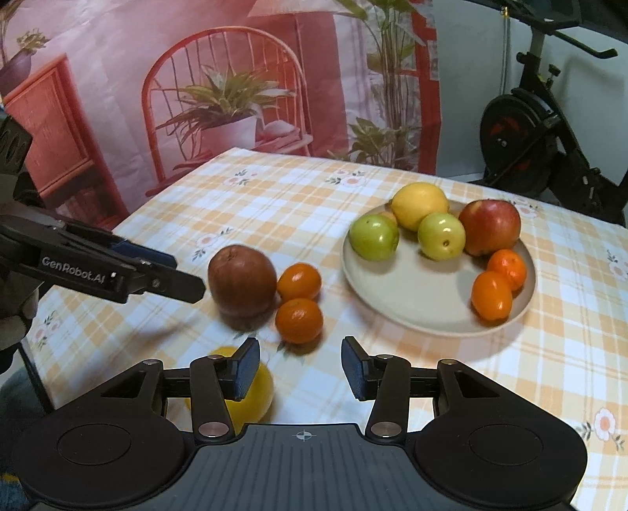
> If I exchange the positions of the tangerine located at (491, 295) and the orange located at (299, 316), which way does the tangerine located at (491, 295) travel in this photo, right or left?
Left.
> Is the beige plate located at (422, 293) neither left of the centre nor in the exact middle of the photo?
Yes.
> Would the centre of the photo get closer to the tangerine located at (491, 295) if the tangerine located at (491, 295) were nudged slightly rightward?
No.
